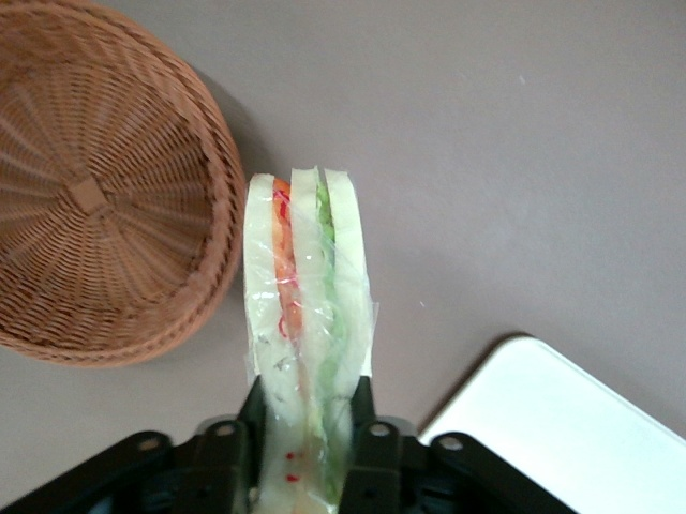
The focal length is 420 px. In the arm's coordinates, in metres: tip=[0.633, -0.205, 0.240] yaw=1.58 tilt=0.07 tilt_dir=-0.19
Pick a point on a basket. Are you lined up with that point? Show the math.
Basket: at (122, 182)
Spot straight below the gripper: (315, 395)
Error right in the image ≈ -0.186 m
Error up in the image ≈ 0.074 m
Image right, in the arm's axes = (cos(yaw), sin(yaw)) = (cos(1.58), sin(1.58)) = (-0.009, 1.000)
Image up, in the arm's axes = (-sin(yaw), cos(yaw)) = (-1.000, -0.009)
Move = error right × image right + error up × image up = -0.186 × (-0.009, 1.000) + 0.074 × (-1.000, -0.009) = (-0.072, -0.187) m
Target = tip + move = (0.633, -0.205) + (-0.072, -0.187) = (0.561, -0.392) m
Distance to move = √((-0.072)² + (-0.187)²) = 0.200 m
Lined up (within 0.02 m)? 0.200 ≥ 0.02, so no
